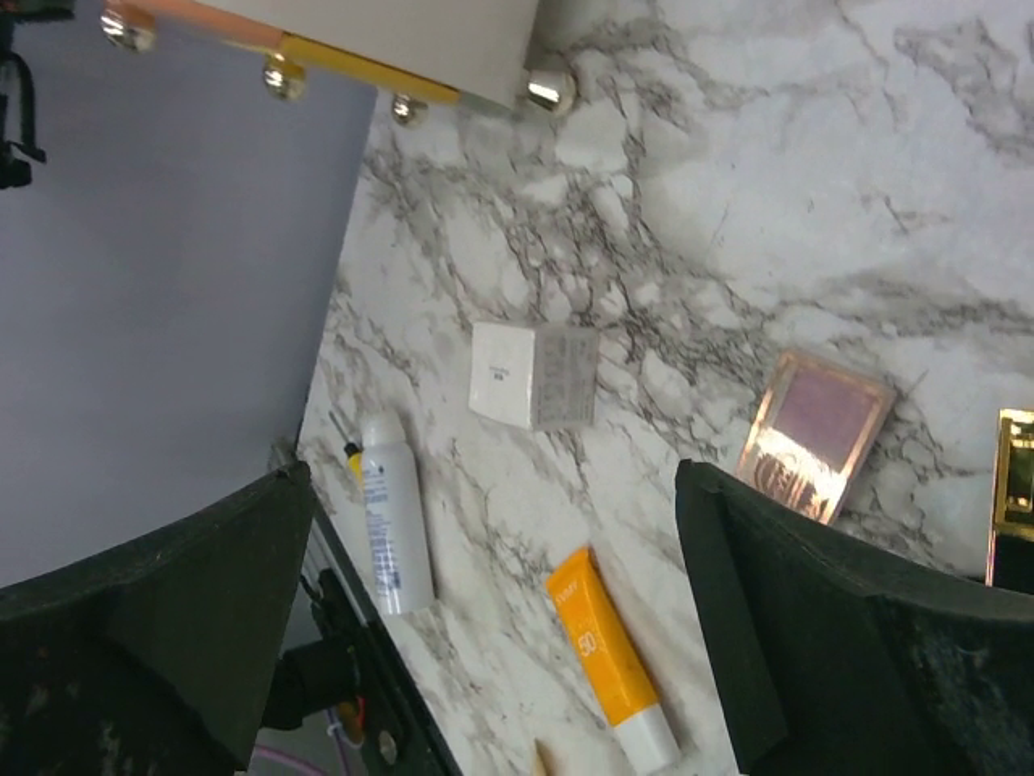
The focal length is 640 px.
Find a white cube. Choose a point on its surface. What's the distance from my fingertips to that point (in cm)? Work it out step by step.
Where the fingertips would meet: at (497, 476), depth ≈ 14.9 cm
White cube: at (533, 372), depth ≈ 33.3 cm
Forward = object depth - fingertip depth = 33.3 - 14.9 = 18.4 cm
Right of the fingertips ≈ 1.2 cm
Down from the fingertips ≈ -3.0 cm
Distance = √(forward² + right² + down²) = √(18.4² + 1.2² + (-3.0)²) = 18.7 cm
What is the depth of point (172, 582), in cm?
8.9
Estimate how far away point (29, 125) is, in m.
0.418
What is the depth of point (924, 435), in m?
0.235
